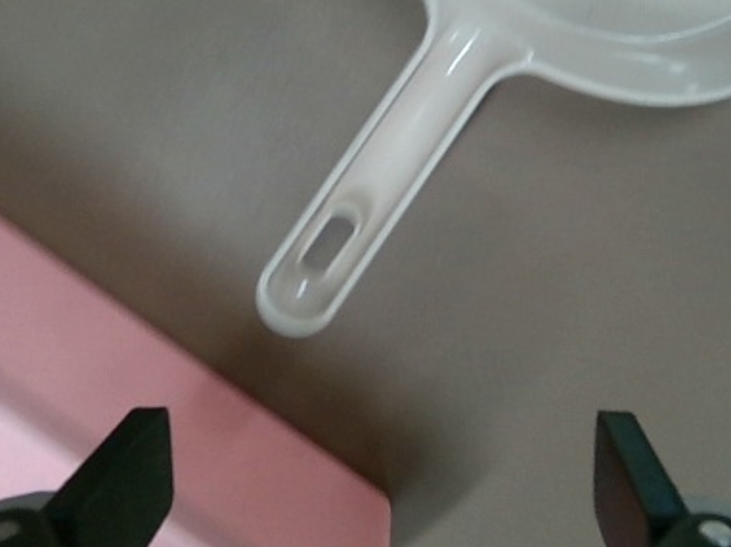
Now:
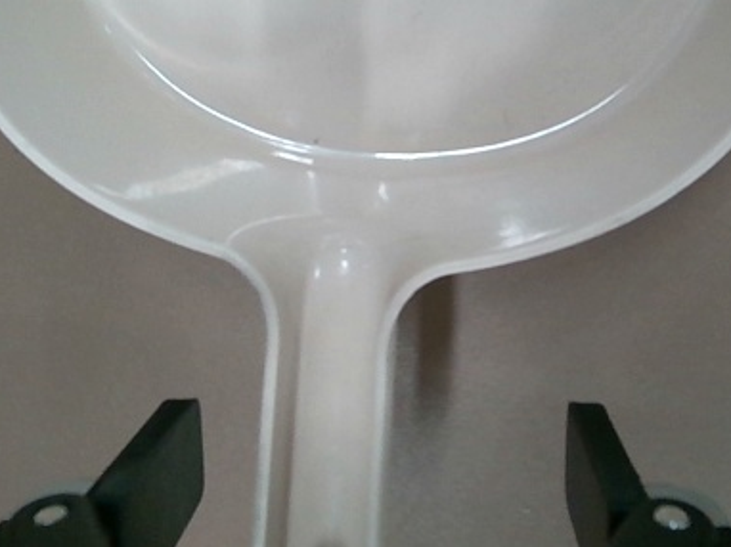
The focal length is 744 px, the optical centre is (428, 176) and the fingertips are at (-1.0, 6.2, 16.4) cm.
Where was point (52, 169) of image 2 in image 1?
out of view
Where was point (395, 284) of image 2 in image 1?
[498, 63]
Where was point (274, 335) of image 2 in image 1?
[424, 48]
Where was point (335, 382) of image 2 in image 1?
[429, 102]
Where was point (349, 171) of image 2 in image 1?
out of view
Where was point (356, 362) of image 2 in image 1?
[446, 98]
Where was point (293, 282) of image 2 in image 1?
[443, 24]
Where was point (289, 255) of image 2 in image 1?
[446, 8]
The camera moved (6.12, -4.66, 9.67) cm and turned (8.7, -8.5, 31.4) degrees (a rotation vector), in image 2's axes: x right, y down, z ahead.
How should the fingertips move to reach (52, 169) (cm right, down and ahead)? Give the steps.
Same point in image 1: out of view, so can't triangulate
Depth by eye ≈ 16.8 cm
Right of the camera = (x − centre x) × depth / focal length = (52 − 428) × 16.8 / 744 = -8.5 cm
Down from the camera = (y − centre y) × depth / focal length = (169 − 176) × 16.8 / 744 = -0.2 cm
From the fingertips = (right, down, depth) − fingertips = (-8.5, -0.2, 16.8) − (-1.0, 6.2, 16.4) = (-7.5, -6.4, 0.4) cm
Would closing now pinch that exact spot? no
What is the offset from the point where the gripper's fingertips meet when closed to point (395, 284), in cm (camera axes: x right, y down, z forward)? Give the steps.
Same point in image 1: (498, 63)
Lens distortion: small
Corrected for the turn = (498, 63) rotated by (-8.7, 8.5, -31.4) degrees = (565, 121)
Shift in x = 565 − 395 = 170 px
Pixels from centre = 565 − 428 = 137 px
Depth = (focal length × move right − pixels from centre × move ahead) / shift = (744 × 6.12 − 137 × 9.67) / 170 = (4553.28 − 1324.79) / 170 = 3228.49 / 170 = 19.0 cm
Right of the camera = (x − centre x) × depth / focal length = (395 − 428) × 19.0 / 744 = -0.8 cm
Down from the camera = (y − centre y) × depth / focal length = (284 − 176) × 19.0 / 744 = 2.8 cm
From the fingertips = (right, down, depth) − fingertips = (-0.8, 2.8, 19.0) − (-1.0, 6.2, 16.4) = (0.2, -3.4, 2.6) cm
Would closing now pinch that exact spot? no
